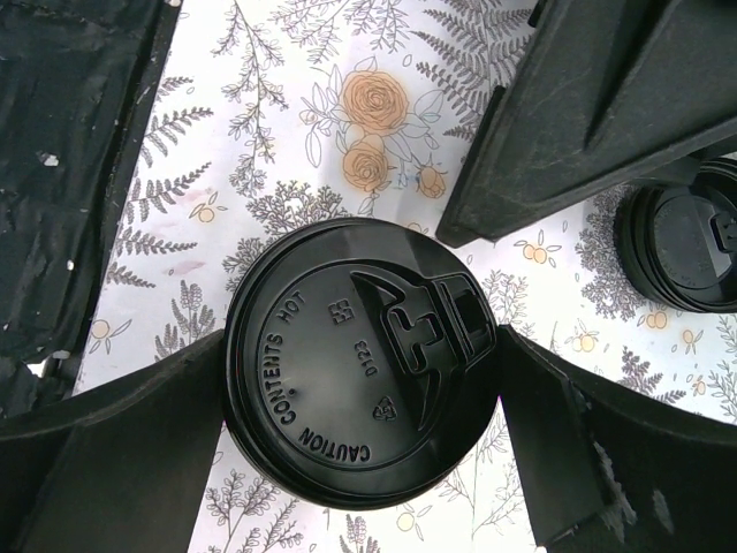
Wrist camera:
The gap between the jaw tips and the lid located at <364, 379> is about 23 mm.
